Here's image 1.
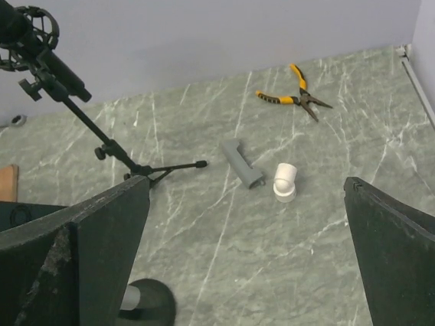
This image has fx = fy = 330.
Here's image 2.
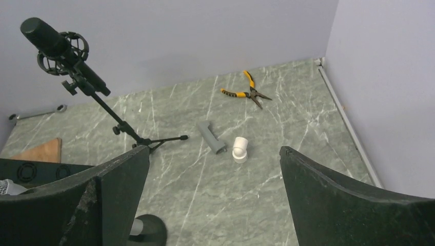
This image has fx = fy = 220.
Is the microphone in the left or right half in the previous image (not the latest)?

left

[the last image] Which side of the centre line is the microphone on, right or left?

left

